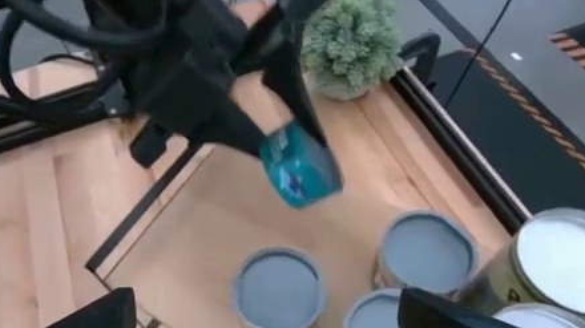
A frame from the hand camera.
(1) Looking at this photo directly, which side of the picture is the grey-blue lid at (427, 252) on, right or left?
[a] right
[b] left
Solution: a
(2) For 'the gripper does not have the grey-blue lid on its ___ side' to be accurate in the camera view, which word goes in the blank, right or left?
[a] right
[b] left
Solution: b
